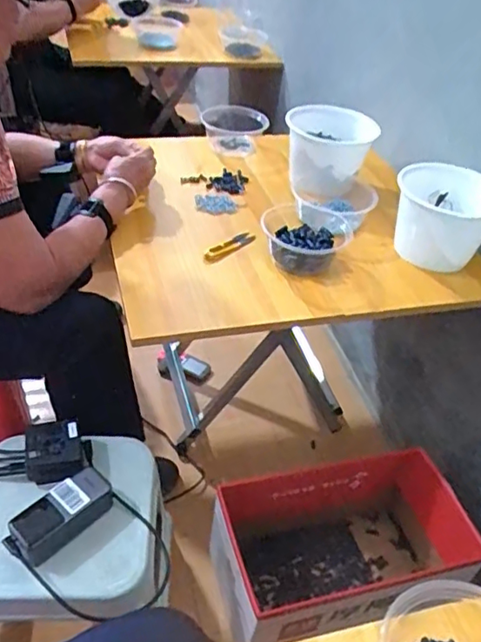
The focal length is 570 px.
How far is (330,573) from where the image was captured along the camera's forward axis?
1.036 m

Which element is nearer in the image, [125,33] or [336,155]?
[336,155]

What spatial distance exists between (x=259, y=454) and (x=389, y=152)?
2.297 ft

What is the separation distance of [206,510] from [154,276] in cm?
53.3

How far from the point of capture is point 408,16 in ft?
3.746

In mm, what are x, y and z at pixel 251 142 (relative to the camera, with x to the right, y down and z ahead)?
(24, -380, 1220)

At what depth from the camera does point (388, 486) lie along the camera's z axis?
43.66 inches

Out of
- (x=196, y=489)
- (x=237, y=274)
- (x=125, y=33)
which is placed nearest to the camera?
(x=237, y=274)

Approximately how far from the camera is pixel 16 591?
2.340 feet

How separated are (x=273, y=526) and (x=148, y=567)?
1.055 ft

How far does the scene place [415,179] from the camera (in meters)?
0.930

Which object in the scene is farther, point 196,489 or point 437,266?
point 196,489

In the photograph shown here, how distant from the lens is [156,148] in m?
1.159

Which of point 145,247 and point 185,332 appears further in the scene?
point 145,247

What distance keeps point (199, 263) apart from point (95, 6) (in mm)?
1373

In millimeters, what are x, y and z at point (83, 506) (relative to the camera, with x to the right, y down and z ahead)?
(-211, 248, 763)

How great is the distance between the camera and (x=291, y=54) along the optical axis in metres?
1.654

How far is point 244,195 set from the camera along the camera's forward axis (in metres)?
1.051

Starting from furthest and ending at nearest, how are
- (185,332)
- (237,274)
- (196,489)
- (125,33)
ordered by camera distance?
(125,33), (196,489), (237,274), (185,332)

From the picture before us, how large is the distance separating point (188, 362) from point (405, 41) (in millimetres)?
847

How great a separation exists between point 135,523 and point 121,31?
1.687m

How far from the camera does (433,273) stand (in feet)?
2.999

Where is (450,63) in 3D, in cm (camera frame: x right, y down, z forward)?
(37.7, -46.3, 103.6)
